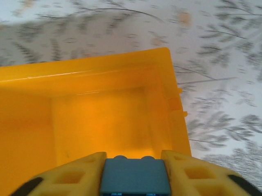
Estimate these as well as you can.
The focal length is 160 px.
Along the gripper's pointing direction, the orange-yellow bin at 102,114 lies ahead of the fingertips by 7.4 centimeters.
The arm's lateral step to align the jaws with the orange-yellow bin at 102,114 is 3.1 centimeters left.
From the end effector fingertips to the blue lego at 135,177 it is 2.2 centimeters.
